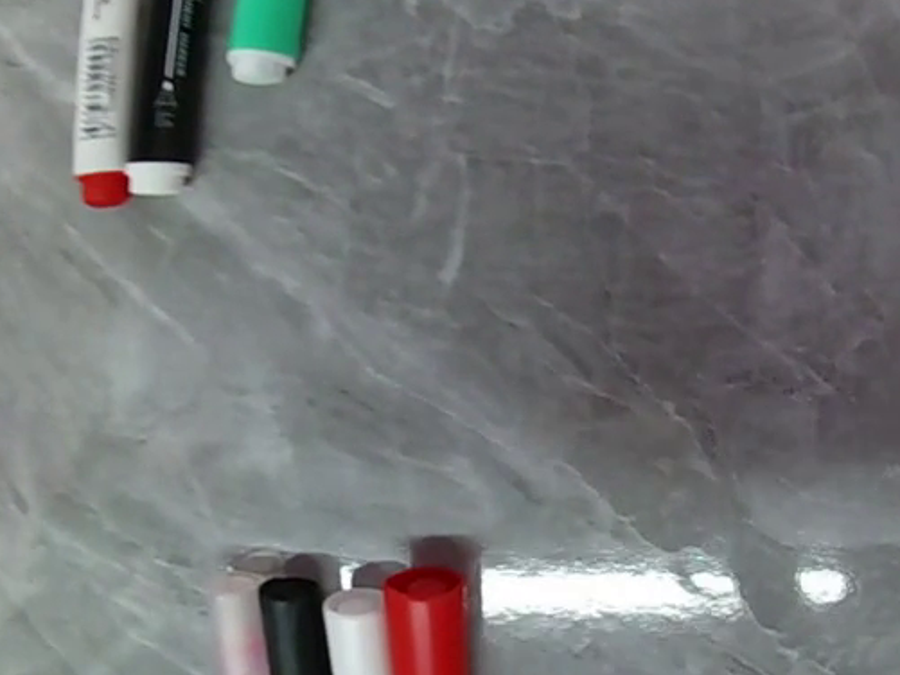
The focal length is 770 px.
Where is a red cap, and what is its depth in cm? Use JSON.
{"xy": [426, 613], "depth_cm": 15.7}
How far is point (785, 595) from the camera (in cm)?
14.9
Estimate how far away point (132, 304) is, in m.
0.179
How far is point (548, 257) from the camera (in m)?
0.149
